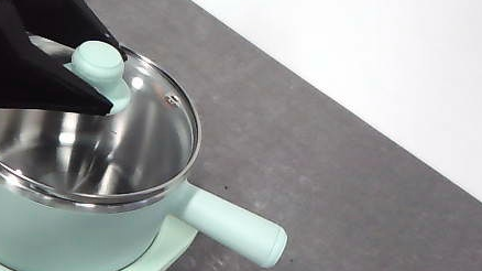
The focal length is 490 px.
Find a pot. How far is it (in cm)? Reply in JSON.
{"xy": [66, 195], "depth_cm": 27.6}
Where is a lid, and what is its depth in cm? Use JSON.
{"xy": [26, 153], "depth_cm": 36.4}
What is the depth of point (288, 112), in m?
0.672
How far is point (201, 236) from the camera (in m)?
0.478
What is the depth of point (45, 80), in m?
0.263
